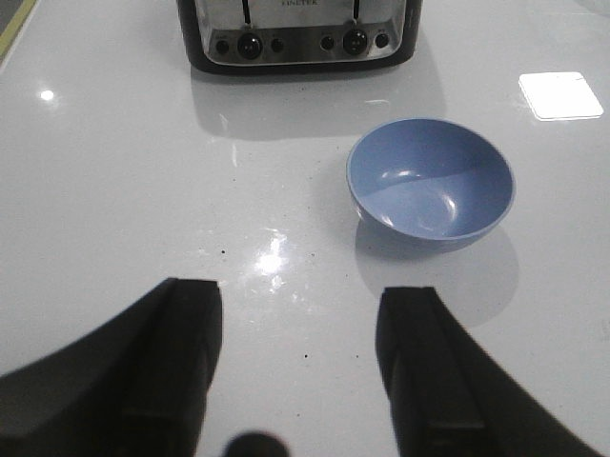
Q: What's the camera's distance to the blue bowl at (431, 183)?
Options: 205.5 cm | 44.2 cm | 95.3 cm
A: 44.2 cm
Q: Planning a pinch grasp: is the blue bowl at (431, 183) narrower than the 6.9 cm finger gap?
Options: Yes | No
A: No
